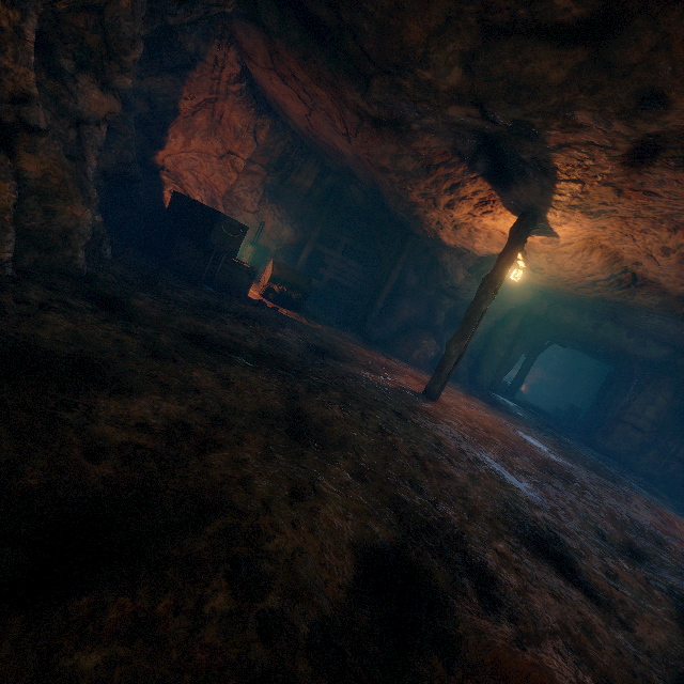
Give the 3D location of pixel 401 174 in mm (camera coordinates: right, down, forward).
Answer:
(1421, -4008, 8195)

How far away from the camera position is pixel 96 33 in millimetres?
4547

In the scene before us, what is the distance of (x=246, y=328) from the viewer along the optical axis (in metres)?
5.80

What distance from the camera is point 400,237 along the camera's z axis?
13125 millimetres

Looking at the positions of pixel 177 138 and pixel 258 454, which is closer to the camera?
pixel 258 454

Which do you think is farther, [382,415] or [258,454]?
[382,415]

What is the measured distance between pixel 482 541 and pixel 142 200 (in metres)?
10.4

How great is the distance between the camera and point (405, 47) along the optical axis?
431 cm

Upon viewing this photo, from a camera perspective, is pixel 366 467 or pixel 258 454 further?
pixel 366 467

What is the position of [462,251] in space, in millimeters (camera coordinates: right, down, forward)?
(4362, -3276, 12406)

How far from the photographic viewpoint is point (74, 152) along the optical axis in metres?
5.38

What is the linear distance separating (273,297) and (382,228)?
5290 millimetres

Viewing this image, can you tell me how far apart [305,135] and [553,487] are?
11503 millimetres

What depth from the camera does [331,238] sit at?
14.8 meters

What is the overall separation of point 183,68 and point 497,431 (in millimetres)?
11162

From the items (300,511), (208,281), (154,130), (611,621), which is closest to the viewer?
(300,511)

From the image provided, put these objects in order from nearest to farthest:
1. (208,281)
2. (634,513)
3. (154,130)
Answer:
(634,513), (208,281), (154,130)

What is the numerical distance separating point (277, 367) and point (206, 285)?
15.1ft

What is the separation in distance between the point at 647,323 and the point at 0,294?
56.7 ft

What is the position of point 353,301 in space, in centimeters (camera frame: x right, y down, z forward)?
(45, -162, 1380)

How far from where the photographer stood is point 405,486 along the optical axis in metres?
3.24

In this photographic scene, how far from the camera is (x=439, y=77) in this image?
15.1 ft

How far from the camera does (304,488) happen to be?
234 cm
